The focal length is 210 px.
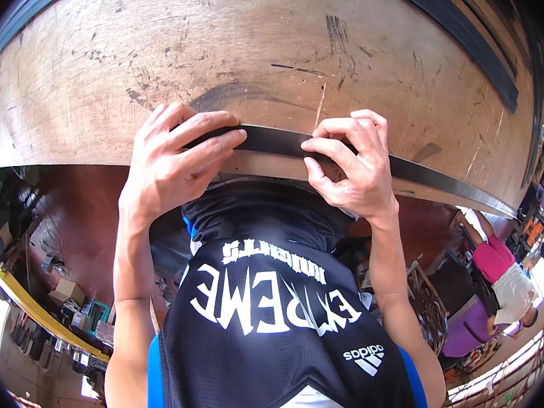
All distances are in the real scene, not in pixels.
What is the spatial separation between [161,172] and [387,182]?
0.231m

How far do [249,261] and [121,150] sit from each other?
0.231 m

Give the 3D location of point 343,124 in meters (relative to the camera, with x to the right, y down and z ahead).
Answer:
(0.071, -0.079, 0.189)

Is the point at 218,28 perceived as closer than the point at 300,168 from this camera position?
Yes

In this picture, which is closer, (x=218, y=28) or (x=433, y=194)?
(x=218, y=28)

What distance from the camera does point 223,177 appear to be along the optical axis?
16.45 inches

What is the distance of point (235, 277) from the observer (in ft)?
0.893

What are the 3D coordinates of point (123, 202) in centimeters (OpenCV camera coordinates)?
(-16.7, -0.2, 19.3)

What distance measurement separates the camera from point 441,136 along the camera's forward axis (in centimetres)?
23.4

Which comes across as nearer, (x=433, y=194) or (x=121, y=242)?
(x=121, y=242)

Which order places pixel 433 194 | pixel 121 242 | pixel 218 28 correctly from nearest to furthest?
pixel 218 28 < pixel 121 242 < pixel 433 194

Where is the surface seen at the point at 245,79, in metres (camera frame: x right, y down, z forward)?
(-0.027, -0.129, 0.188)

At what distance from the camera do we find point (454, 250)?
204.8 cm

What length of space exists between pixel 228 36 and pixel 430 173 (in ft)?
1.154

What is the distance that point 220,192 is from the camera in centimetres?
39.0

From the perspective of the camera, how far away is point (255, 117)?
0.214 m

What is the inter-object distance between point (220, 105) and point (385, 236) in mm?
269

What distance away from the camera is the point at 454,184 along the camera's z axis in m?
0.291

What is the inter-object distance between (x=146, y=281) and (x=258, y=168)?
10.21 inches

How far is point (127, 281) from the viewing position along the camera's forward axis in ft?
0.806

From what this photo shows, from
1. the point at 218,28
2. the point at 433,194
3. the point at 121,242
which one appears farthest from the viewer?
the point at 433,194

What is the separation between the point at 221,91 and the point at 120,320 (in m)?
0.346

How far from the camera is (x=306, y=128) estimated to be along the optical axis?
225 millimetres
